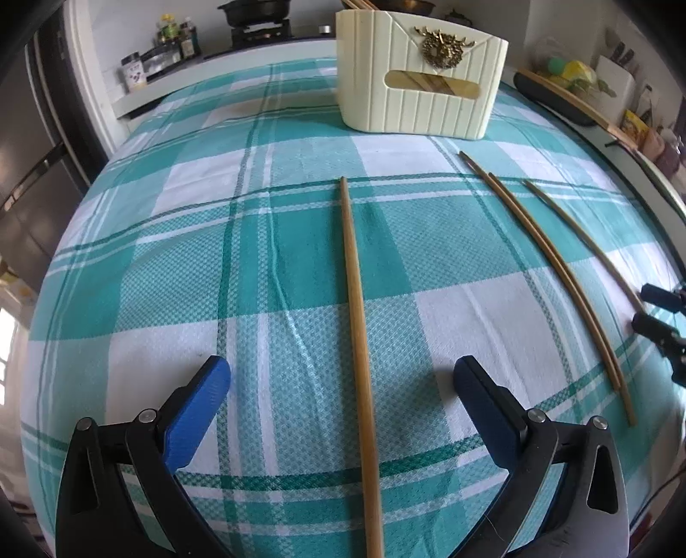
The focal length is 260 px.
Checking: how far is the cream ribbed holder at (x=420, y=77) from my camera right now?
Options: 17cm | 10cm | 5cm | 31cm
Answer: 17cm
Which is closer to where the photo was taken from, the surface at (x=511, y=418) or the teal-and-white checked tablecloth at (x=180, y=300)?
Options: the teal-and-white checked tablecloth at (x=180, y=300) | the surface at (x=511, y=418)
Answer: the surface at (x=511, y=418)
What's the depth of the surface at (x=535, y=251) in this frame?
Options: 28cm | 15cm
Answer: 15cm
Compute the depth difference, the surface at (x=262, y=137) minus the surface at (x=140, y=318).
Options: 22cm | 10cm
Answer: 10cm
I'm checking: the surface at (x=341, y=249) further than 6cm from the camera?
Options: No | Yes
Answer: Yes
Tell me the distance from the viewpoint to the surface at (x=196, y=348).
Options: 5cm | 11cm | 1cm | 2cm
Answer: 11cm
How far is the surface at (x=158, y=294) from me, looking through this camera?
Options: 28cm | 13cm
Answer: 13cm
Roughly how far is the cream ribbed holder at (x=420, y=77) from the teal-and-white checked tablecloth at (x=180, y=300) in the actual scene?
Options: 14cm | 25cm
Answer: 25cm
